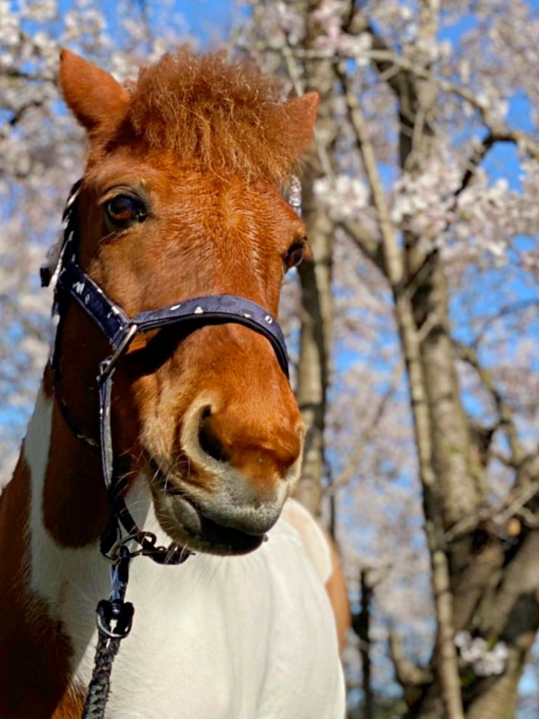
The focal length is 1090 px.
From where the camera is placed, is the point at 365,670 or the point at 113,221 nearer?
the point at 113,221

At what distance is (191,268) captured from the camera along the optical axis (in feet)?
7.05

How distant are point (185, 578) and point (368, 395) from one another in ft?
48.7

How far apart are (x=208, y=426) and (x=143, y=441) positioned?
22cm

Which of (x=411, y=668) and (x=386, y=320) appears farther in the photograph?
(x=386, y=320)

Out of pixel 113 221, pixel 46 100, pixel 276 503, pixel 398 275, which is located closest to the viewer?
pixel 276 503

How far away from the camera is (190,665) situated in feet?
8.33

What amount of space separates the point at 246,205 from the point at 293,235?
16 cm

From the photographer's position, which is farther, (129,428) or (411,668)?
(411,668)

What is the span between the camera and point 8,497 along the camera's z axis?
2.75 m

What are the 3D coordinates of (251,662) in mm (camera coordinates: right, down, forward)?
(-47, 810, 2942)

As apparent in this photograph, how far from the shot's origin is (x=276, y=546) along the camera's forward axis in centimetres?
373

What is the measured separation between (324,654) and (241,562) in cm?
94

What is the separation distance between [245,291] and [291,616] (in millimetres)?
1596

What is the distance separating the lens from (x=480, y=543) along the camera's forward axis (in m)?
6.77

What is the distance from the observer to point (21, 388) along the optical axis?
54.6ft

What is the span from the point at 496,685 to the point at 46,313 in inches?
437

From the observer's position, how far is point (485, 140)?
6766 millimetres

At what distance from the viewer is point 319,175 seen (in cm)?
676

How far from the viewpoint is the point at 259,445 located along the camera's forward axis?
1.85m

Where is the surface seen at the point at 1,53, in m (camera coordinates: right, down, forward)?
(-1.86, -2.11, 7.44)

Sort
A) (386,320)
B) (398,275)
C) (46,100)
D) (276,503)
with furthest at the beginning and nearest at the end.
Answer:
(386,320) > (46,100) > (398,275) > (276,503)

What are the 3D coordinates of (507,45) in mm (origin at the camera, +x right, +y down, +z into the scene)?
(2419, -3183, 10890)
